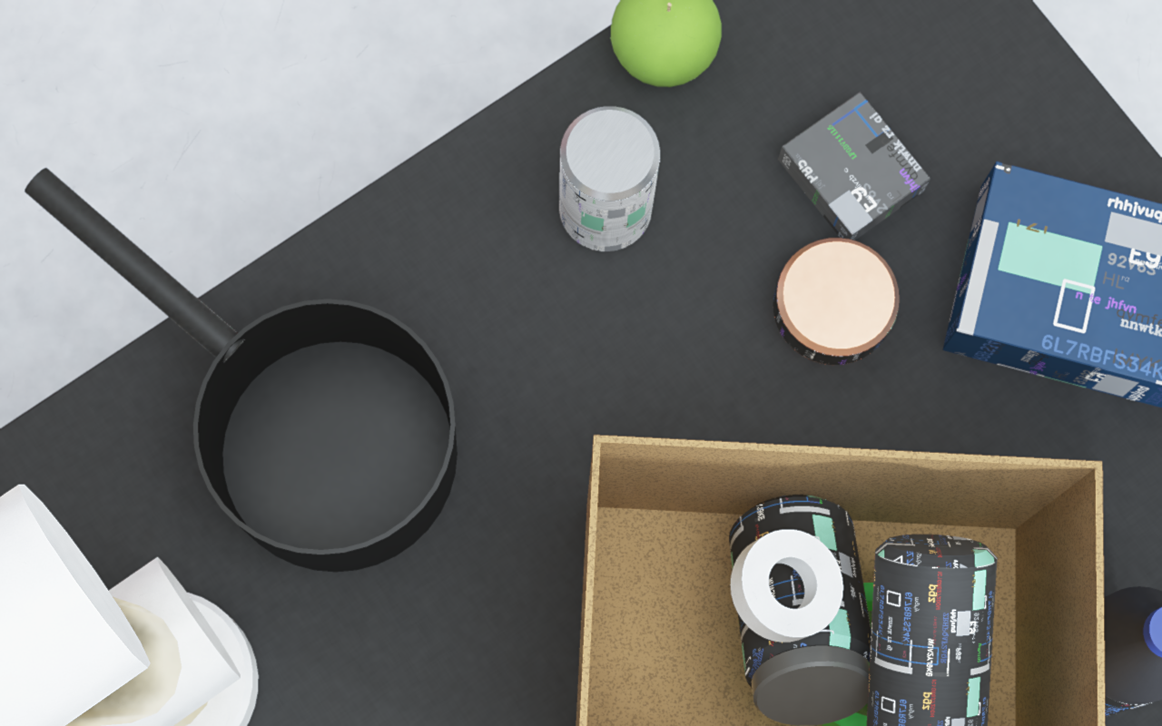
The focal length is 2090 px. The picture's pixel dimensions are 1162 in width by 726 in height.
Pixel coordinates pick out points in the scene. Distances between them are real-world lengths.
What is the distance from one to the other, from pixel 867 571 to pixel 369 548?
34.3 centimetres

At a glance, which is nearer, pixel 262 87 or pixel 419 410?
pixel 419 410

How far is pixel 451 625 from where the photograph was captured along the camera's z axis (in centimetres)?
142.1

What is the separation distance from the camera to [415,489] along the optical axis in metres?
1.440

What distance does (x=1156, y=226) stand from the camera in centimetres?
144.1

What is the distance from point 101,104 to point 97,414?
2.532ft

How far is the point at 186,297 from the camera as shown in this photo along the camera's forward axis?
137.0 centimetres

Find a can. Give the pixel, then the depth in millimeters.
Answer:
[607,178], 1372 millimeters

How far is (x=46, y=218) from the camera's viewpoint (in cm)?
211.6

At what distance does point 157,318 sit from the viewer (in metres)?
2.092

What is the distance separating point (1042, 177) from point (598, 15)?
82.4 centimetres

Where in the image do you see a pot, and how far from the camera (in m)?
[301,411], 1.452 m

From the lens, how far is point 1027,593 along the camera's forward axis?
54.85 inches

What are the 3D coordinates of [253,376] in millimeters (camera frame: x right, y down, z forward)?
(-227, 9, 1451)

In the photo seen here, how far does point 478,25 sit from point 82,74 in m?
0.412

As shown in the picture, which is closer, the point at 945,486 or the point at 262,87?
the point at 945,486

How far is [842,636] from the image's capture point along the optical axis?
1.276 m

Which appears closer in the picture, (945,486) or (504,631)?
(945,486)

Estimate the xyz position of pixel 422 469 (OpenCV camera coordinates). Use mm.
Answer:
(-109, 74, 1443)
